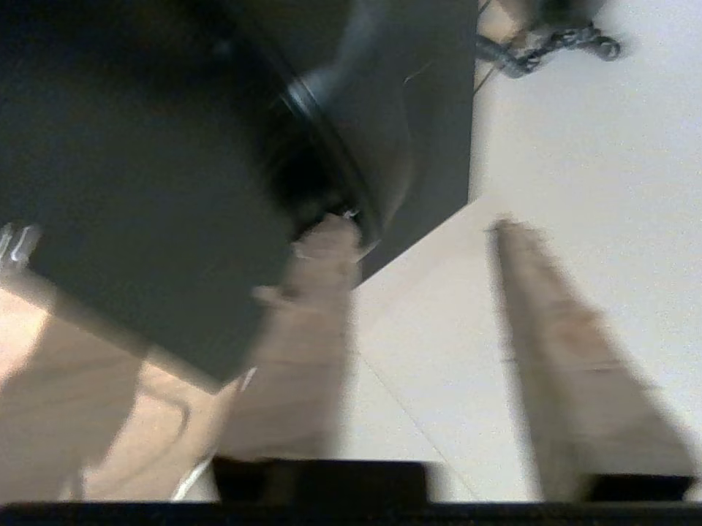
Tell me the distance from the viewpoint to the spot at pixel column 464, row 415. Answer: 0.454 metres
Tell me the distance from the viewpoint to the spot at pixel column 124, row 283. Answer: 0.153 metres
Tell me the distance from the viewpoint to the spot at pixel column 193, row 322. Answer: 0.185 metres
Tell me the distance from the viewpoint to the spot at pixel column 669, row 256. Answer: 0.351 metres
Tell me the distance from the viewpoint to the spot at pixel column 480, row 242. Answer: 0.448 metres
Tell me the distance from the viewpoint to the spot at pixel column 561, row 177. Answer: 0.401 metres
